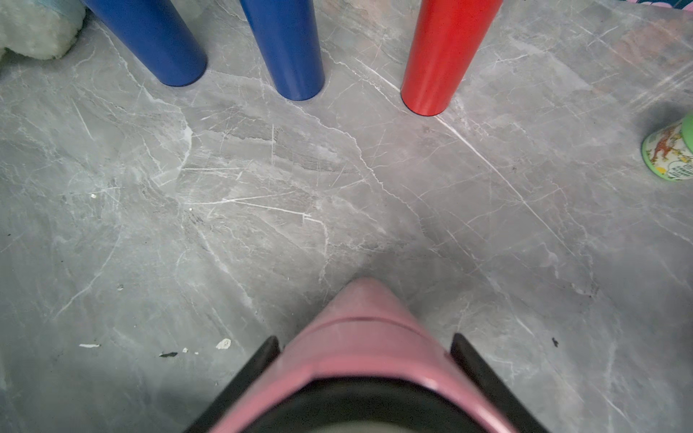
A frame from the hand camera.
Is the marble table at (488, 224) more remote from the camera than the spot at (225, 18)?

no

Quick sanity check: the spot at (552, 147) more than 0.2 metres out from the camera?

yes

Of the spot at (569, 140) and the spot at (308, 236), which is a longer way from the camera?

spot at (569, 140)

